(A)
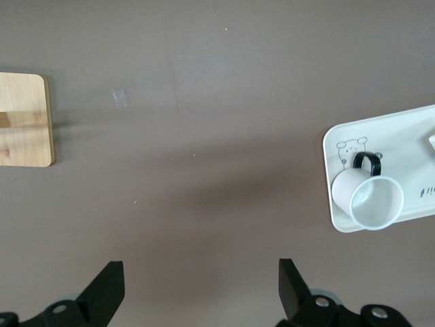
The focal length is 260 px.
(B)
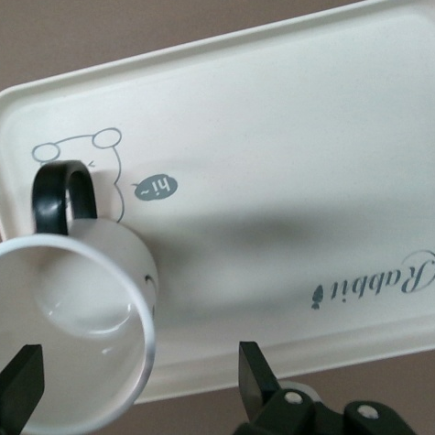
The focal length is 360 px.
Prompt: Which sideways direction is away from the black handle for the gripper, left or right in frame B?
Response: right

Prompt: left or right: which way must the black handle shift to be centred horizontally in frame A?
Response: left

